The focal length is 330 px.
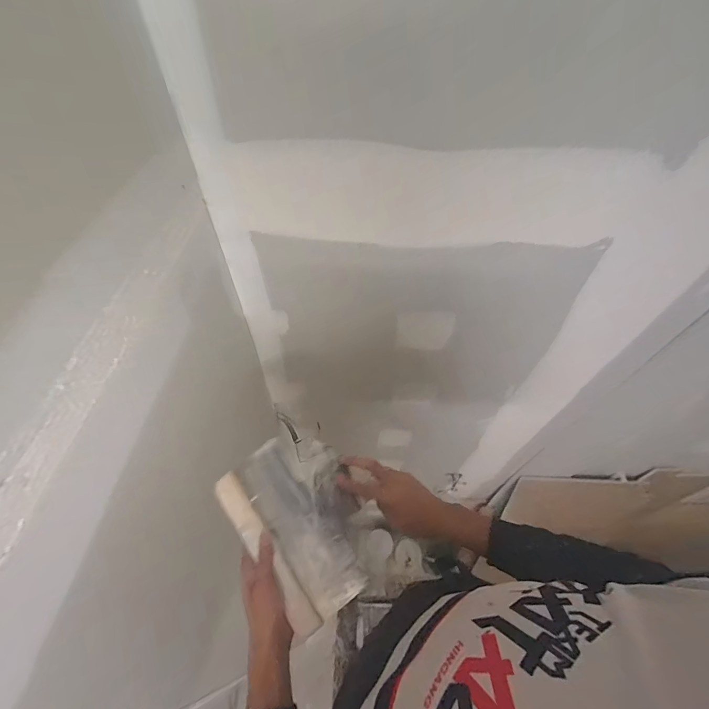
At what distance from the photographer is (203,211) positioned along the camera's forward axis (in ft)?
1.791

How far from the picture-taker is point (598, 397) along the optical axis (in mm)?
1265

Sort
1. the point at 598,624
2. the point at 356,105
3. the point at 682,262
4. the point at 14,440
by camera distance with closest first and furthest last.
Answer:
1. the point at 598,624
2. the point at 14,440
3. the point at 356,105
4. the point at 682,262

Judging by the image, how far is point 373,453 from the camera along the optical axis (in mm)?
1182

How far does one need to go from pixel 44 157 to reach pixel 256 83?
0.284 m

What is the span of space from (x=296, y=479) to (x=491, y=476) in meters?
1.225

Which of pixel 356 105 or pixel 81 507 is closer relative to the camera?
pixel 81 507

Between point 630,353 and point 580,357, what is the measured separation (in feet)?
0.414

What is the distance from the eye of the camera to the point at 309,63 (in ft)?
1.511

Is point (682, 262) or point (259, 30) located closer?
point (259, 30)

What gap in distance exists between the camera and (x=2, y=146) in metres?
0.362

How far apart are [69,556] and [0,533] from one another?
0.088 metres

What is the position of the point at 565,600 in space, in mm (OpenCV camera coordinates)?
(163, 190, 254)

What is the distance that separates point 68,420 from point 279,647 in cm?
37.5

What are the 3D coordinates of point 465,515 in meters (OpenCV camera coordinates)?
(0.166, 0.241, 0.494)

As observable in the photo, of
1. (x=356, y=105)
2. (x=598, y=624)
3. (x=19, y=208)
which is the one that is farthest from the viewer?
(x=356, y=105)

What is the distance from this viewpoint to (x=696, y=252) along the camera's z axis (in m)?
0.622

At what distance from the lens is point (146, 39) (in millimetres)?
403

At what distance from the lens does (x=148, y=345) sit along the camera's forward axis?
1.390 ft

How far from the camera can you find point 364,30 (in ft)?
1.431

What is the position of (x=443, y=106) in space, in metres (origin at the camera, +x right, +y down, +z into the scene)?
(0.130, -0.363, 0.482)

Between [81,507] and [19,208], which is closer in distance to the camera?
[81,507]

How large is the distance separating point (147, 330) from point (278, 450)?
25.5 cm
